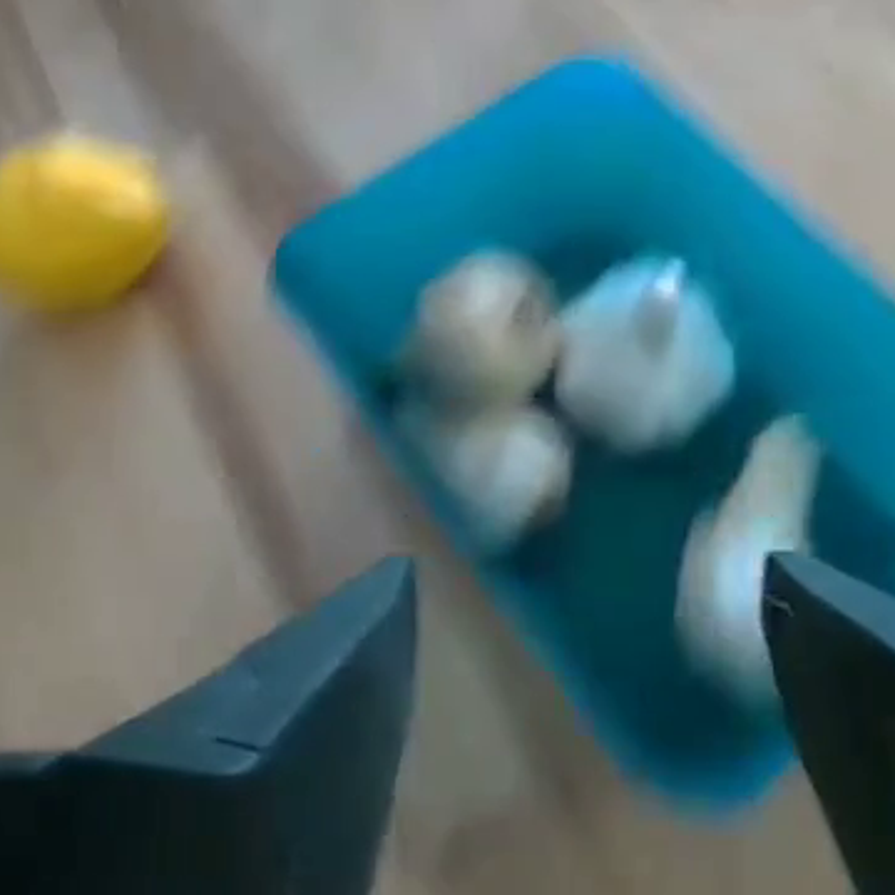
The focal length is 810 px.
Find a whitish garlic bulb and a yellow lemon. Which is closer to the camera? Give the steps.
Whitish garlic bulb: pixel (483, 339), depth ≈ 22.4 cm
Yellow lemon: pixel (63, 212), depth ≈ 26.4 cm
Compare the depths: 22.4 < 26.4
Closer to the camera: whitish garlic bulb
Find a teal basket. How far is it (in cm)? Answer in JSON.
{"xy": [578, 177], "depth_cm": 27.0}
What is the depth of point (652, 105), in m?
0.24
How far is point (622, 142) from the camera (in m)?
0.26
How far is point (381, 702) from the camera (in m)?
0.08
